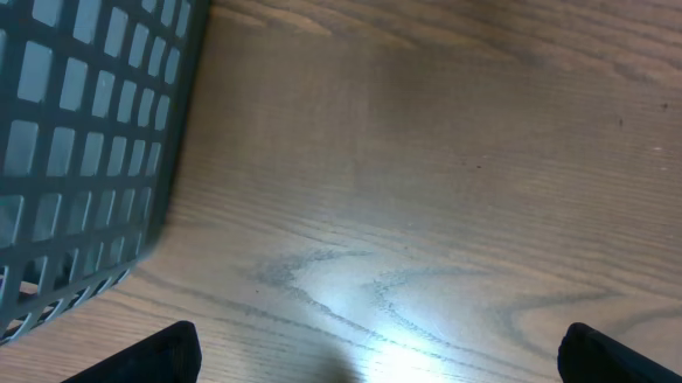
For a straight-on approach to the gray basket @ (99,54), what lateral and vertical repositioning does the gripper need first (mm)? Roughly is fine. Reply in plain English. Pointing the fingers straight at the gray basket @ (99,54) calls for a shift of 154 millimeters to the left and 59 millimeters up.
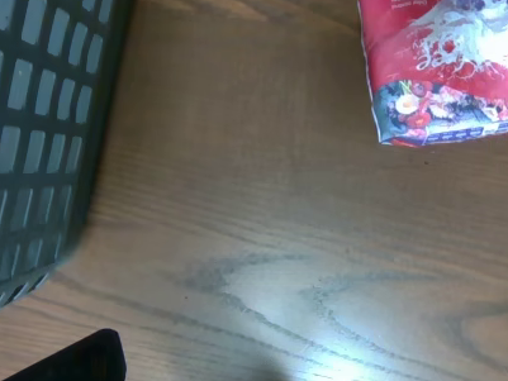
For a straight-on approach to the gray basket @ (15,39), what lateral and vertical repositioning does the gripper need first (mm)? Roughly is fine. Reply in plain English. Pointing the fingers straight at the gray basket @ (15,39) calls for a shift of 154 millimeters to the left and 59 millimeters up.
